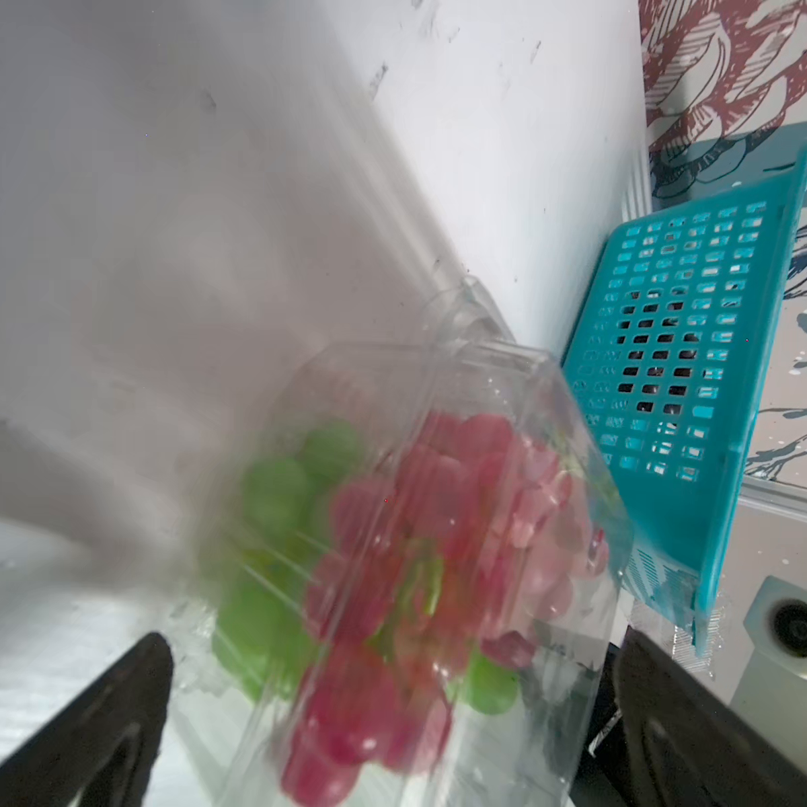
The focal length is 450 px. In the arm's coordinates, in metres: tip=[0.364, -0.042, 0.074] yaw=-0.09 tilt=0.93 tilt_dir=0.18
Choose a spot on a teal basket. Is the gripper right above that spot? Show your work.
Teal basket: at (669, 351)
Spot straight below the gripper: (231, 549)
Offset right in the picture ~ 0.230 m
Offset up in the picture ~ 0.031 m
Picture right, in the arm's axes = (cos(yaw), sin(yaw)) = (cos(-0.09), sin(-0.09)) = (0.996, -0.090)
Picture up, in the arm's axes = (-sin(yaw), cos(yaw)) = (0.090, 0.996)
Move = offset right * picture right + offset up * picture up = 0.230 * (0.996, -0.090) + 0.031 * (0.090, 0.996) = (0.232, 0.010) m
Target = tip + move = (0.364, -0.042) + (0.232, 0.010) = (0.596, -0.032) m
Distance to move = sqrt(0.232**2 + 0.010**2) = 0.232 m
Lined up (within 0.02 m)? 0.232 >= 0.02, so no
